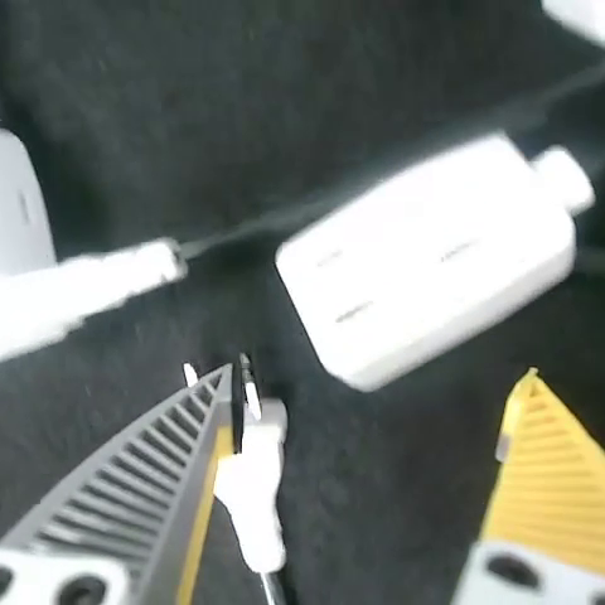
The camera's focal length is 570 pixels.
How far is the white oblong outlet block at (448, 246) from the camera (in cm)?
10.2
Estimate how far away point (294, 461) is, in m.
0.139
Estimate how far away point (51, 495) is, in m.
0.087
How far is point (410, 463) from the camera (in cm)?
13.4
